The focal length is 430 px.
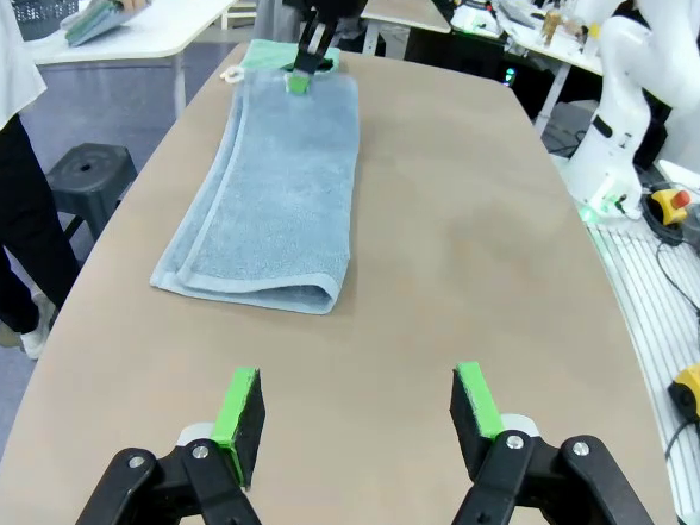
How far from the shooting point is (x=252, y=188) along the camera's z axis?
1.610 ft

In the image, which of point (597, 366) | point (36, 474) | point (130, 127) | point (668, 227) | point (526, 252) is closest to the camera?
point (36, 474)

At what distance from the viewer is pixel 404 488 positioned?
0.290 metres

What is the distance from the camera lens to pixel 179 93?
1139 millimetres

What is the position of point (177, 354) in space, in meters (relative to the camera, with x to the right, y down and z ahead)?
(-0.145, 0.077, 0.338)

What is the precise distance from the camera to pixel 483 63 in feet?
5.706

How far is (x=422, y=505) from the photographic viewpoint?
0.926 ft

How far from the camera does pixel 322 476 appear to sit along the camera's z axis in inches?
11.35

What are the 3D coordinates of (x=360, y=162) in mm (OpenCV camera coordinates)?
(13, -133, 563)

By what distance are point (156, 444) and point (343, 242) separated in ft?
0.883

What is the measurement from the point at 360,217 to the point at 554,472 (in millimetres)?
414

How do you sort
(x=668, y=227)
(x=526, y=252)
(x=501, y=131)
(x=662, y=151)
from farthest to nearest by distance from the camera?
(x=662, y=151) → (x=668, y=227) → (x=501, y=131) → (x=526, y=252)

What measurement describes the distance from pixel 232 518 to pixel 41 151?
251.2 centimetres

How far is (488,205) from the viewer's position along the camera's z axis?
54.3cm

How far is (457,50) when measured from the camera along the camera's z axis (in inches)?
66.63

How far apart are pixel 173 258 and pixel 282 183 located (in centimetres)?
16.2

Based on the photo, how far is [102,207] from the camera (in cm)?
117.2

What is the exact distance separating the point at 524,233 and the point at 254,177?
1.120ft

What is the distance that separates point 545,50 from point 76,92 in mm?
2767

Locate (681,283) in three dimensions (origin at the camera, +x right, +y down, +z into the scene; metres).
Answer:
(0.704, 0.044, 0.726)

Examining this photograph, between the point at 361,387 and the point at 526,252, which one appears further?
the point at 526,252

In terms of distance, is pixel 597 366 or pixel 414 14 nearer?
pixel 597 366

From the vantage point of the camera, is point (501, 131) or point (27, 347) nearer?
point (501, 131)
